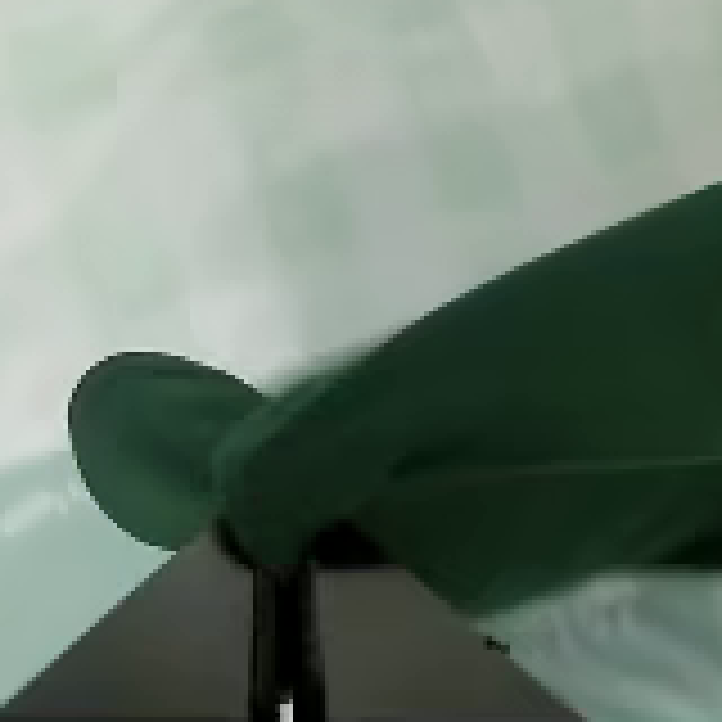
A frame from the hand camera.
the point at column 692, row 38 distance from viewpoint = 51.1 centimetres
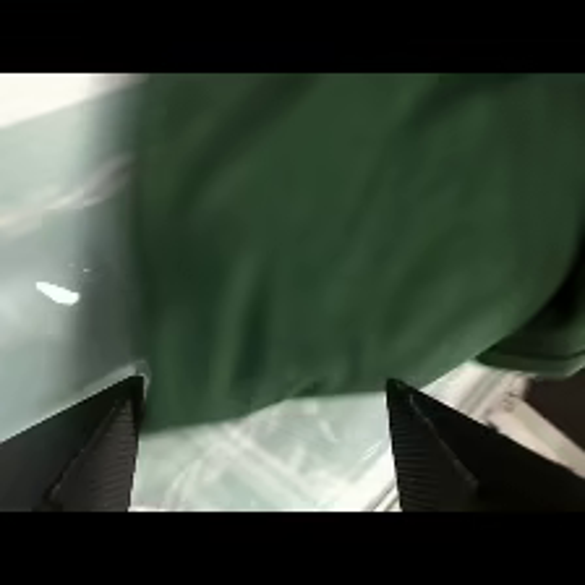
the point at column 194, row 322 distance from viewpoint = 18.5 centimetres
